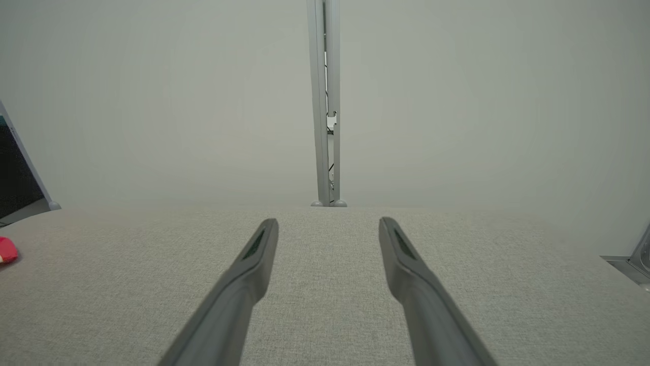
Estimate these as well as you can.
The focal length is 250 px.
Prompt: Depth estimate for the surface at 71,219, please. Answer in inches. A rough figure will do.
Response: 19

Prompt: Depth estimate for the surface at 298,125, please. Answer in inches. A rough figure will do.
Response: 27

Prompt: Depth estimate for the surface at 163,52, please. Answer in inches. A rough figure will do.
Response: 25

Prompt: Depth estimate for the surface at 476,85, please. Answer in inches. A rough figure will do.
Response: 24

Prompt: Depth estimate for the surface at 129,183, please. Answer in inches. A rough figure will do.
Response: 32

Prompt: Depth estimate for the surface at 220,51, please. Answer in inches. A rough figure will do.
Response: 25

